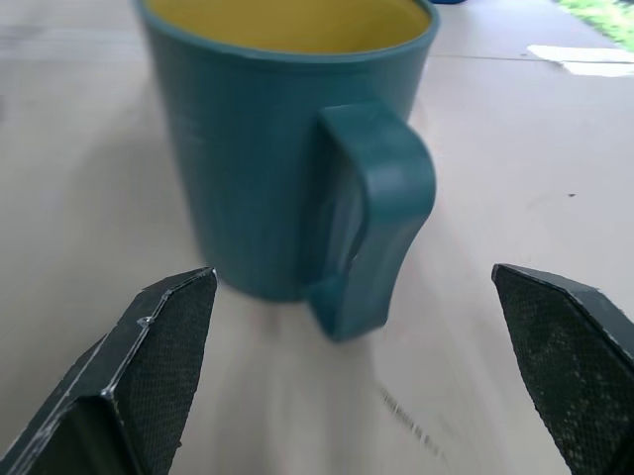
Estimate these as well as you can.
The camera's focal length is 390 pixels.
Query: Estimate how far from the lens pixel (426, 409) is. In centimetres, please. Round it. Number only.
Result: 12
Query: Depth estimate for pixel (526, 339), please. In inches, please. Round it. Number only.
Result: 3
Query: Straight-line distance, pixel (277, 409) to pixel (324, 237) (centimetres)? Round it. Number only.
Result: 5
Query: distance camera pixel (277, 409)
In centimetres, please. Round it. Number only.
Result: 12
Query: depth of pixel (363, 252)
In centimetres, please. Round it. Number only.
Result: 9
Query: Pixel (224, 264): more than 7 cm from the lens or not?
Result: Yes
